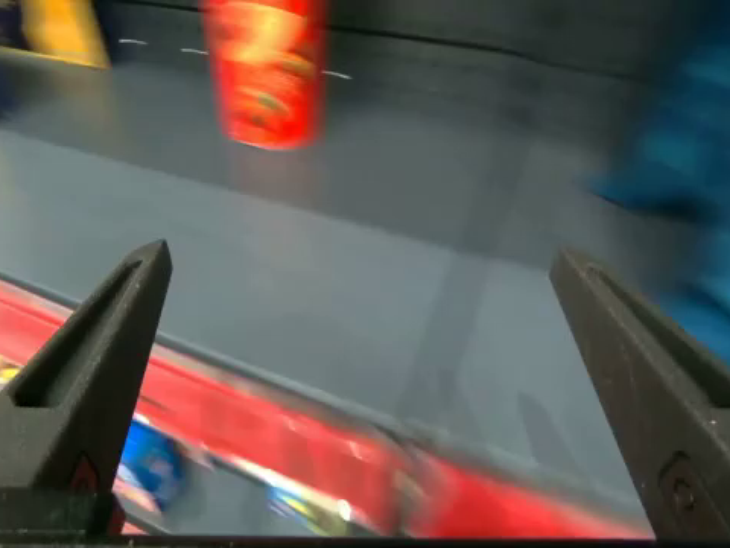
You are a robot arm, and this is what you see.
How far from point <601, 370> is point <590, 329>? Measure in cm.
0.9 centimeters
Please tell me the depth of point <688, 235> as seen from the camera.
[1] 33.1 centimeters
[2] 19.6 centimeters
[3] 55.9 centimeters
1
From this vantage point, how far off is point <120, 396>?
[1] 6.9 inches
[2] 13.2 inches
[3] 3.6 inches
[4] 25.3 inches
3
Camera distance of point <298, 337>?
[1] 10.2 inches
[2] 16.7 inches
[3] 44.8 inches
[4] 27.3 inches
1
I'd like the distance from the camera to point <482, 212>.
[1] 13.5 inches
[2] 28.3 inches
1
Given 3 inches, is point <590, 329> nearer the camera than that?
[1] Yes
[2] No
2
